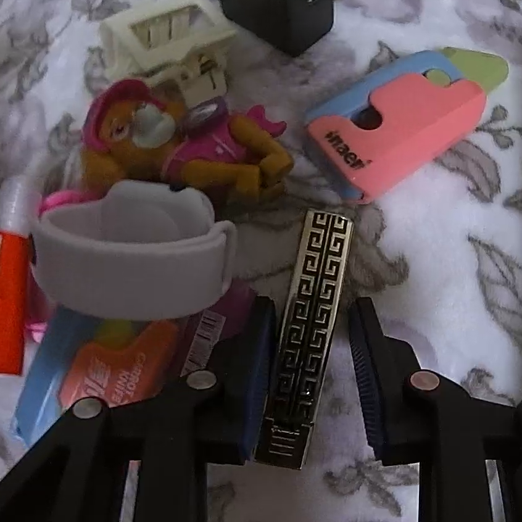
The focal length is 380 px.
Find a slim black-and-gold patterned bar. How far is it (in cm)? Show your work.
Pixel: (305, 331)
Endpoints: (280, 334), (331, 345)
Span in the image = √((331 - 280)² + (345 - 334)²) = 52 px
Physical span ≈ 1.6 cm
Distance from the camera = focal length · physical span / span in the image = 380 · 1.6 / 52 = 11.7 cm
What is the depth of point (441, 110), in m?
0.128
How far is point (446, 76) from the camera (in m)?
0.136
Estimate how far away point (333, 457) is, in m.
0.107
